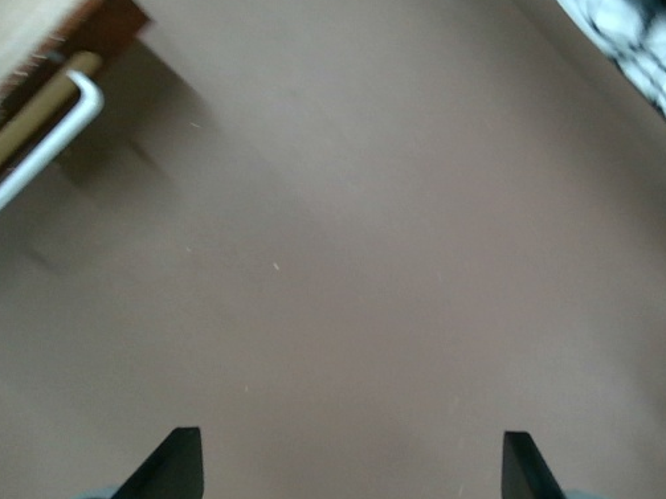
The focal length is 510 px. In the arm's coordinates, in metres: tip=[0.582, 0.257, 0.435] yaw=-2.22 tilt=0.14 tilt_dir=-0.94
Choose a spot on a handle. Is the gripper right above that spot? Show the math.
Handle: pixel (44, 158)
Going straight down, the gripper lands at: (364, 314)
Offset right in the image ≈ -0.273 m
Offset up in the image ≈ 0.155 m
Image right, in the arm's axes = (cos(yaw), sin(yaw)) = (cos(-2.22), sin(-2.22)) = (-0.605, -0.797)
Image up, in the arm's axes = (-sin(yaw), cos(yaw)) = (0.797, -0.605)
Move = offset right × image right + offset up × image up = -0.273 × (-0.605, -0.797) + 0.155 × (0.797, -0.605) = (0.289, 0.124) m
Target = tip + move = (0.582, 0.257) + (0.289, 0.124) = (0.871, 0.381) m
Distance to move = √(0.289² + 0.124²) = 0.314 m
Lined up (within 0.02 m)? 0.314 ≥ 0.02, so no
